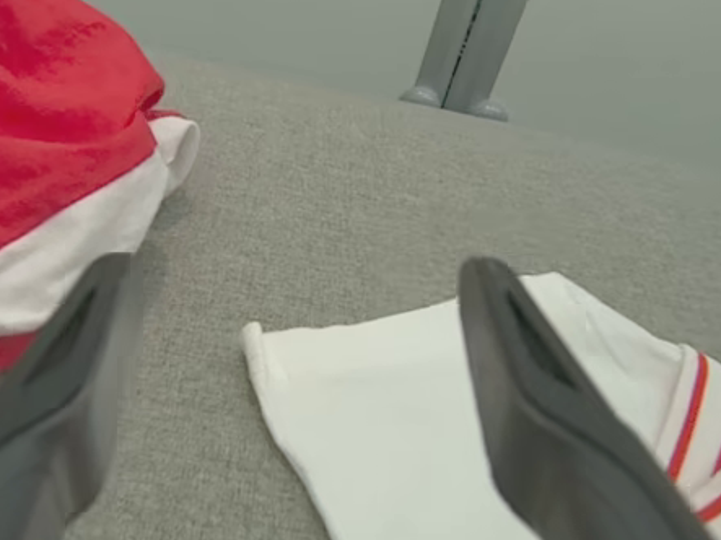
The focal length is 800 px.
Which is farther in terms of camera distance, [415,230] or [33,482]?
[415,230]

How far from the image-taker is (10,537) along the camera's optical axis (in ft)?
0.22

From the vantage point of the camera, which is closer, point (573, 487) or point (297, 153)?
point (573, 487)

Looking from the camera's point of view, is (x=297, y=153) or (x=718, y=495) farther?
(x=297, y=153)

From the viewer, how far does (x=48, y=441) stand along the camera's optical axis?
75mm

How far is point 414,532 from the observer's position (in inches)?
8.12

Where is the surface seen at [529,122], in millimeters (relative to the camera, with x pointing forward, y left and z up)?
(792, -163, 145)

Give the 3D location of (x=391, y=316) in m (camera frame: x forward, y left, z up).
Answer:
(0.261, -0.010, -0.015)

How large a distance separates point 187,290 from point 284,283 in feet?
0.11

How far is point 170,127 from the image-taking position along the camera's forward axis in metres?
0.26

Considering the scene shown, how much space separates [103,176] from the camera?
0.21 metres

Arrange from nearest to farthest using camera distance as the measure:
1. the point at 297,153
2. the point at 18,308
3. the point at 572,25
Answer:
the point at 18,308, the point at 297,153, the point at 572,25

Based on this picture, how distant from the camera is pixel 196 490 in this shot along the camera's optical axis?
20.3cm

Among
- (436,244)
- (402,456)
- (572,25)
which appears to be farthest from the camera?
(572,25)

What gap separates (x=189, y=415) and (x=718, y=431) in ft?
0.50

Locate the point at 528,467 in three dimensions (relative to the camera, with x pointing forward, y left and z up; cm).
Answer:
(8.5, -1.7, -2.0)

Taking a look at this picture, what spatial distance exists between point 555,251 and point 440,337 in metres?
0.09

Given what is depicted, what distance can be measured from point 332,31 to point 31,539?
70.1 centimetres

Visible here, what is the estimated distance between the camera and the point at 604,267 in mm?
328

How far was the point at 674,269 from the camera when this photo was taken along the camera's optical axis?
34.1 centimetres

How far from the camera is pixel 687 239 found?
368 millimetres

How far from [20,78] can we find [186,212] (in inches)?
2.92

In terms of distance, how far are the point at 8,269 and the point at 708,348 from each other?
239 millimetres
